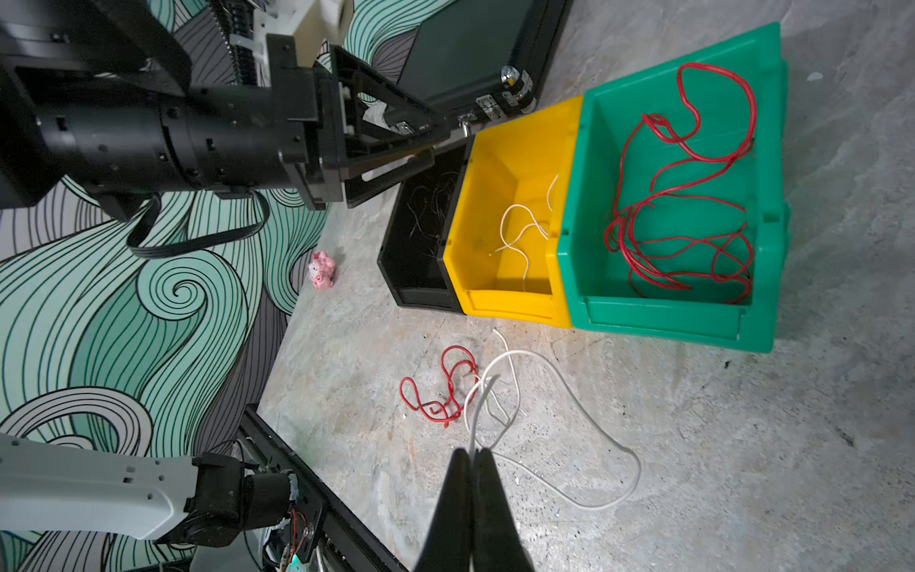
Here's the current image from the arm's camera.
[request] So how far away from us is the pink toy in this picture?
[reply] The camera is 61.0 centimetres from the pink toy.
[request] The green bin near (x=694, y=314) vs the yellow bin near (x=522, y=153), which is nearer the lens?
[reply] The green bin sits closer.
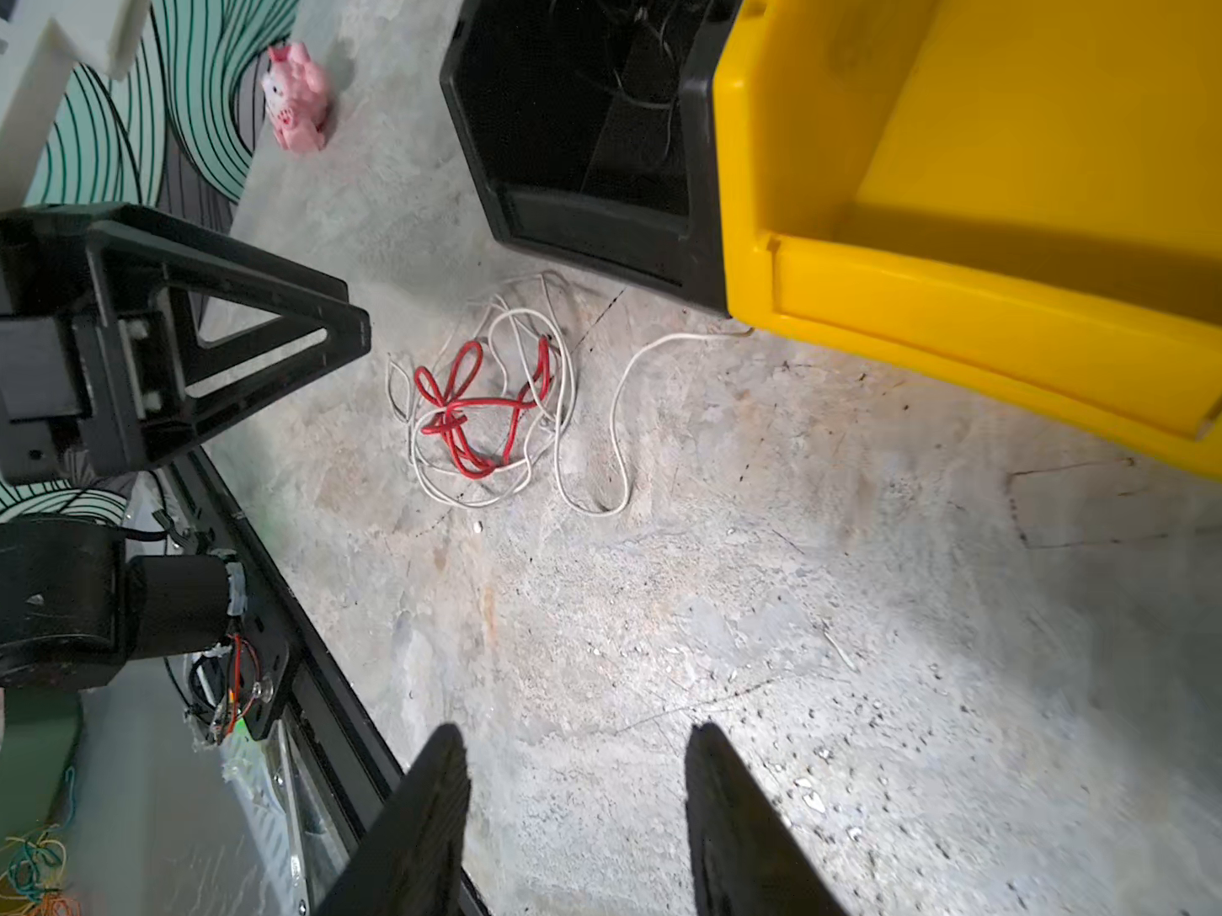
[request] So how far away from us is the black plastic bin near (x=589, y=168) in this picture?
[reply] The camera is 25.7 centimetres from the black plastic bin near (x=589, y=168).
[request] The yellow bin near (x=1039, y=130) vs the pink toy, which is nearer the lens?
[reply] The yellow bin sits closer.
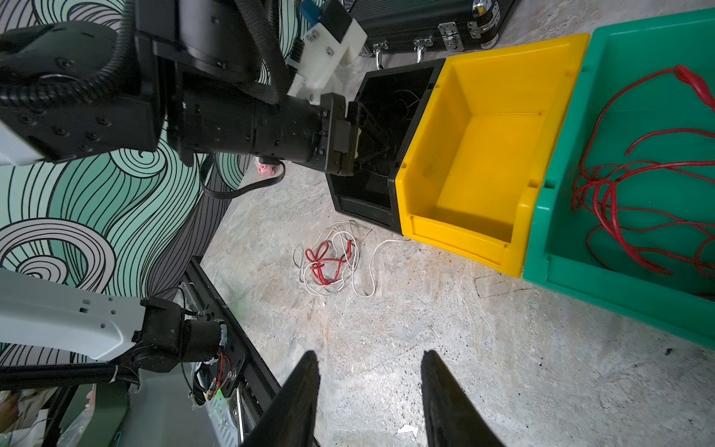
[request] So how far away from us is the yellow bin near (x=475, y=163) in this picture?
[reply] The camera is 29.0 centimetres from the yellow bin near (x=475, y=163).
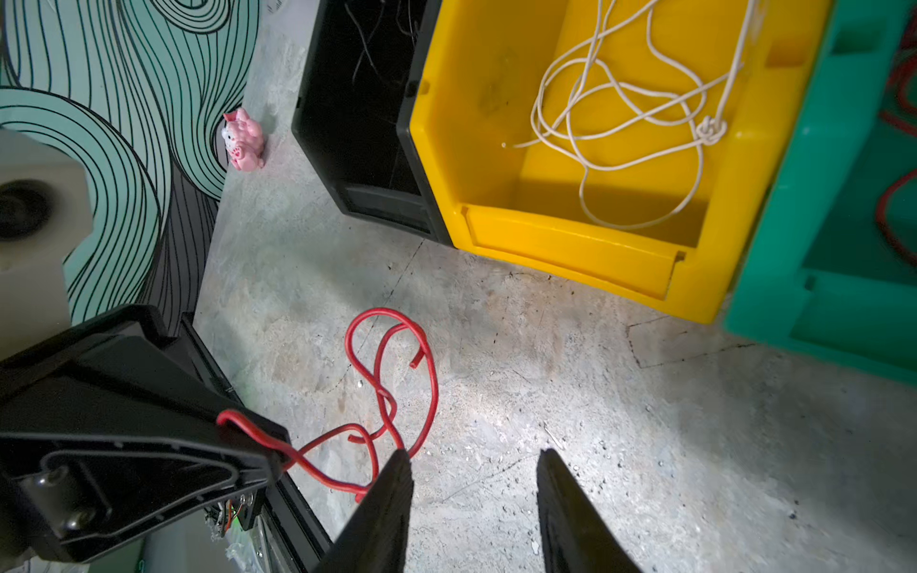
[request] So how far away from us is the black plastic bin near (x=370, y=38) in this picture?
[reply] The camera is 21.3 centimetres from the black plastic bin near (x=370, y=38).
